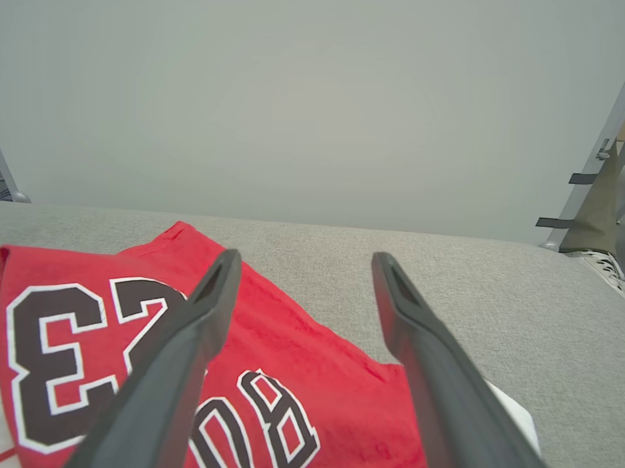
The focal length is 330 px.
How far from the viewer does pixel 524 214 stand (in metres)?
0.644

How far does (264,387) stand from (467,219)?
0.597m

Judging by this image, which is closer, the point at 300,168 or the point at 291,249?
the point at 291,249

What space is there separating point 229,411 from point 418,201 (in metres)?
0.568

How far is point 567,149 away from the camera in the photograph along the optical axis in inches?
22.57

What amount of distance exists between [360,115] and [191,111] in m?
0.306

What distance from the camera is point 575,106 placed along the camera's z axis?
0.535 meters

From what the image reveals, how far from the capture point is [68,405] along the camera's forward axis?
0.460ft

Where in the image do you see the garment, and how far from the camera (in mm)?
[296, 337], 232 mm

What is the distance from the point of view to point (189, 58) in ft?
1.763

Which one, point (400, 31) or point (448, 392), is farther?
point (400, 31)

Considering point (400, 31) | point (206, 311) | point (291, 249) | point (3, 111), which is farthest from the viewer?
point (3, 111)

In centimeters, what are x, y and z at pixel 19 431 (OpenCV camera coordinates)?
(-12.3, 8.3, 12.5)

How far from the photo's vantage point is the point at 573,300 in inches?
13.49

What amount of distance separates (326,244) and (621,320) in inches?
11.97

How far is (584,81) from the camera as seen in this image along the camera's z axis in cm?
51.5

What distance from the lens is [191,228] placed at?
364 millimetres

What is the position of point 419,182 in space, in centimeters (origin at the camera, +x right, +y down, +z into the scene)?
(20.0, -9.7, 62.5)
